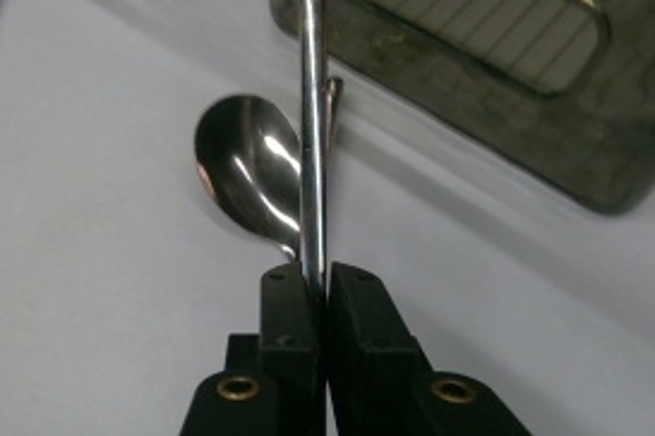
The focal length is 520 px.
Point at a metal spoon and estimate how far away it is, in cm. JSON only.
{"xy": [243, 140], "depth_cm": 16.9}
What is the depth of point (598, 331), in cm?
14.8
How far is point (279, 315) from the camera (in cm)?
8.3
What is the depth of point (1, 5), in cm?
23.6
